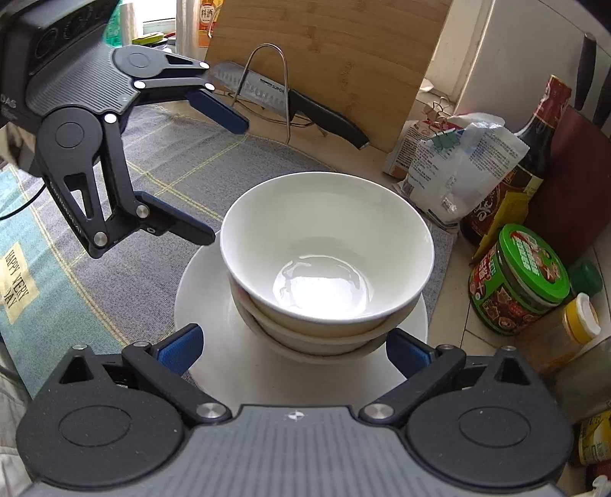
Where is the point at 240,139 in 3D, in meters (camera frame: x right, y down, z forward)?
(-0.086, -0.189, 0.404)

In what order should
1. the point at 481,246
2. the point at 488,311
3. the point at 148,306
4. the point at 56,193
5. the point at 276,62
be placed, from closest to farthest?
1. the point at 56,193
2. the point at 148,306
3. the point at 488,311
4. the point at 481,246
5. the point at 276,62

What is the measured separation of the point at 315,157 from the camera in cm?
39.2

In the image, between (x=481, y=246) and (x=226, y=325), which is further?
(x=481, y=246)

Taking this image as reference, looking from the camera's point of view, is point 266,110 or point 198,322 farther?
point 266,110

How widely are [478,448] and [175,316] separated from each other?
7.15 inches

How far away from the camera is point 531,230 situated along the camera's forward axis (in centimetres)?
24.5

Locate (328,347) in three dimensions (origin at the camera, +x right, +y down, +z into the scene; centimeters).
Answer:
(1.4, 3.6, 11.5)

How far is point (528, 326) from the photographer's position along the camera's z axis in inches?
8.78

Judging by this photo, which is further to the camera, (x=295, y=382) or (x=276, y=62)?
(x=276, y=62)

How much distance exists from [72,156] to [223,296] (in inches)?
5.84

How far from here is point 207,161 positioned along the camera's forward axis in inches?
14.15

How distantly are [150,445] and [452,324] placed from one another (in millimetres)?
282

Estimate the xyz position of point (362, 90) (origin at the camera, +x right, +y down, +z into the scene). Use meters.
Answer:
(0.087, -0.224, 0.315)

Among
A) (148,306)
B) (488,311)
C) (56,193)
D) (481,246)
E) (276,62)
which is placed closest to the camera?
(56,193)

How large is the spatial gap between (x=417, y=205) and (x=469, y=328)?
0.174 meters

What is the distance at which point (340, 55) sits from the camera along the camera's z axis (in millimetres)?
304

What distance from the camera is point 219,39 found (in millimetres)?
364

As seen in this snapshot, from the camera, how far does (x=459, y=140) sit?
26.9 centimetres

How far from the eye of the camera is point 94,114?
119 millimetres

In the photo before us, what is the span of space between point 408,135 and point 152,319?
0.377 m

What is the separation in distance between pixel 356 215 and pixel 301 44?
323 millimetres

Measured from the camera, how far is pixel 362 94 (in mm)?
317
